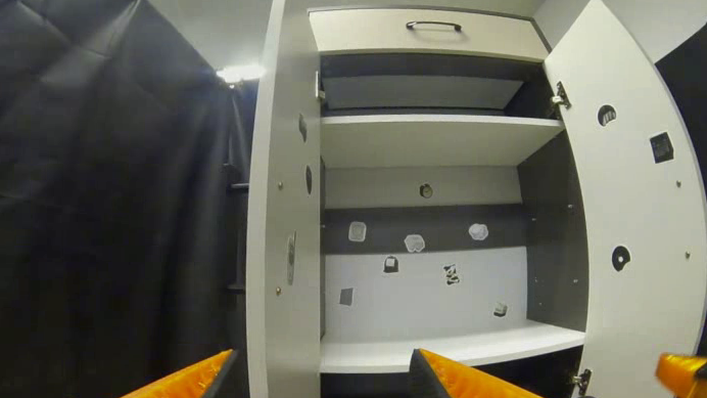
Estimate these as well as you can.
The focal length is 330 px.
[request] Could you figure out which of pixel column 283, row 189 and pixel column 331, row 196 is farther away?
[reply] Looks like pixel column 331, row 196.
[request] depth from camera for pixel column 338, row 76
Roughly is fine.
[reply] Roughly 0.66 metres.
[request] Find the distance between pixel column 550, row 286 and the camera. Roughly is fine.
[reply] About 0.57 metres.
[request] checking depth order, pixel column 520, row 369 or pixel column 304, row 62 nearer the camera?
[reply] Pixel column 304, row 62 is in front.
